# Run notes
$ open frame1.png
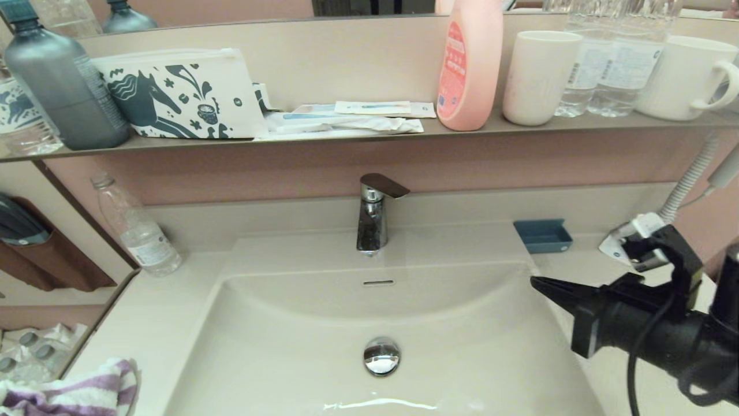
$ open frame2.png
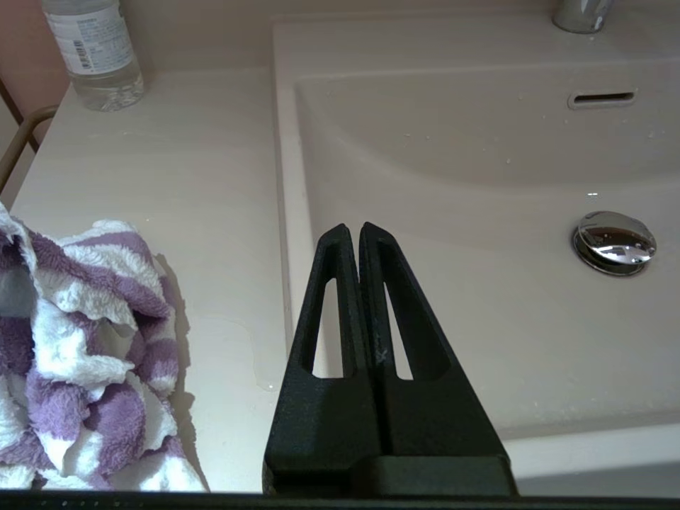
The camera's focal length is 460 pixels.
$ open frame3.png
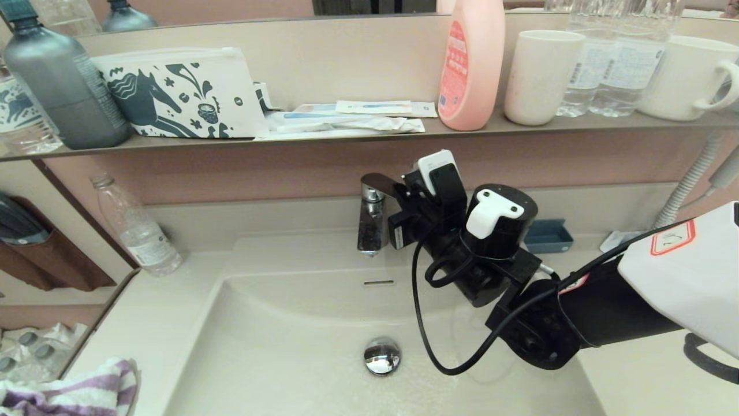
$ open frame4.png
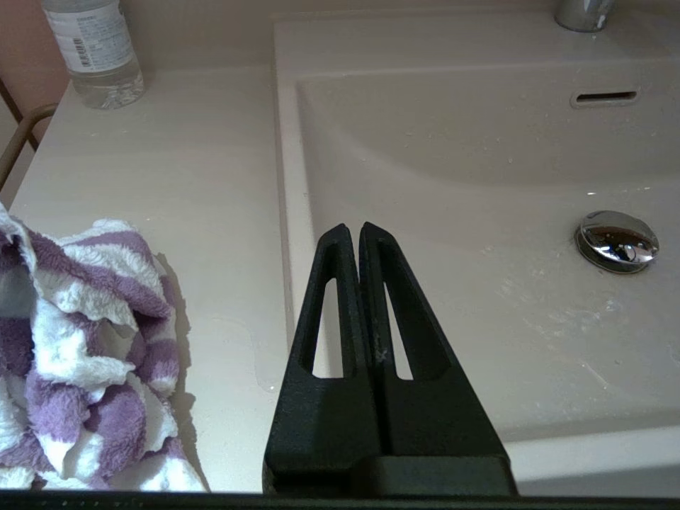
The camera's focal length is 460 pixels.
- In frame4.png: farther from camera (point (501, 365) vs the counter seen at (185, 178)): counter seen at (185, 178)
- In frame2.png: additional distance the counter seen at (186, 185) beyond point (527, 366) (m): 0.063
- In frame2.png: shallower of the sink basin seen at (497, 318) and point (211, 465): point (211, 465)
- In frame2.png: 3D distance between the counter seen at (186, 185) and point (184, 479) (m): 0.267
